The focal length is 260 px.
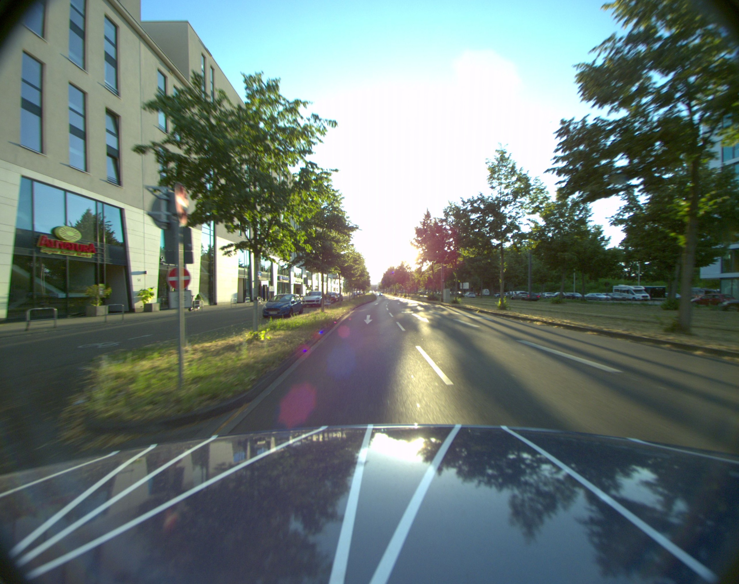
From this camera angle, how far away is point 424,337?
9300mm

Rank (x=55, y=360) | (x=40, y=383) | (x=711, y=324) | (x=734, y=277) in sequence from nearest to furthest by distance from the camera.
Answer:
(x=40, y=383), (x=55, y=360), (x=711, y=324), (x=734, y=277)

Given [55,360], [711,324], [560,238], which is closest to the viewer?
[55,360]

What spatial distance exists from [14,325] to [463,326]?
2043 cm

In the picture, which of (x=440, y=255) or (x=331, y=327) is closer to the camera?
(x=331, y=327)

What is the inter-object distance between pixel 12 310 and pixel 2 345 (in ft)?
27.7

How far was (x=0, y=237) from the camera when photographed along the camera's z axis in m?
11.3

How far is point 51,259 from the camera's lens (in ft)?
43.5

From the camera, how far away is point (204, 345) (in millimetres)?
8410

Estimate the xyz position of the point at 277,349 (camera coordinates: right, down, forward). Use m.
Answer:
(-2.52, 1.47, 6.98)

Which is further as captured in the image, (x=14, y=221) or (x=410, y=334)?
(x=14, y=221)

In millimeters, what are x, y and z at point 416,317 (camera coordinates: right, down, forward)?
(2793, 1409, 15963)

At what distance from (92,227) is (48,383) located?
15.7 meters

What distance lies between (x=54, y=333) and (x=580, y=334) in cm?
1965

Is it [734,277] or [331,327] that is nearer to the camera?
[331,327]

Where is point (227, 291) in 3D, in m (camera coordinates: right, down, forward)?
(-15.99, -0.38, 28.91)

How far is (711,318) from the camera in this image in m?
13.4

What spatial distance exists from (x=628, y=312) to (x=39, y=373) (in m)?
26.5

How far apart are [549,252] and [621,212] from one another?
7.78 m

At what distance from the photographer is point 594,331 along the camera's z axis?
881cm

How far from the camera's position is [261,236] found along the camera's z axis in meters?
7.68

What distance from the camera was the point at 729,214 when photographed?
14.3 metres

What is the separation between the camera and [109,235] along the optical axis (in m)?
16.2
